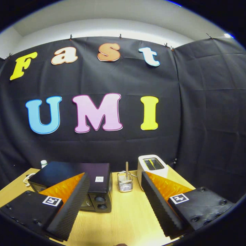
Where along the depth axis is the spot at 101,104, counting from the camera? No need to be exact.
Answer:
It's about 87 cm away.
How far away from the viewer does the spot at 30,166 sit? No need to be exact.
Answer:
The depth is 71 cm.
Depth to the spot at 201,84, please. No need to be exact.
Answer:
Depth: 79 cm.
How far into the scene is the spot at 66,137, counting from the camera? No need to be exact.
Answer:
Around 82 cm.
